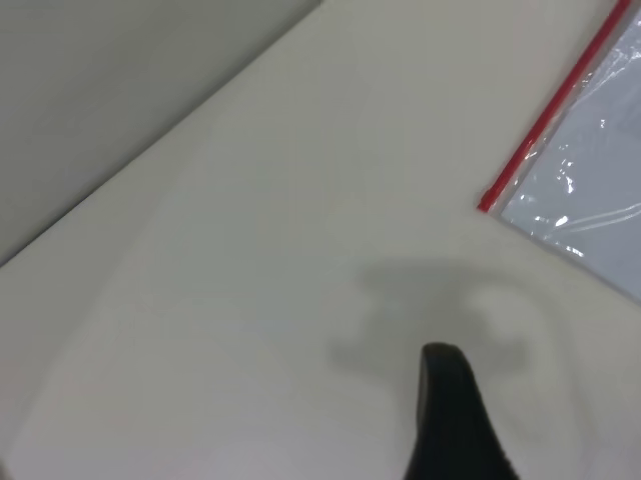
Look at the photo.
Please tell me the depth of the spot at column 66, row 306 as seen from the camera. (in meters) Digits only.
0.609
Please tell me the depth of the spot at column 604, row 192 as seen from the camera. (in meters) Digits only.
0.519
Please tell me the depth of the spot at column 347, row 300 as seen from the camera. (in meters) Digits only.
0.556
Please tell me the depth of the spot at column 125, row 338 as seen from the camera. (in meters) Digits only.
0.595
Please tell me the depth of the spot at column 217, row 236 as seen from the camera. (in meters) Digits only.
0.585
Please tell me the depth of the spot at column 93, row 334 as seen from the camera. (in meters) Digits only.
0.602
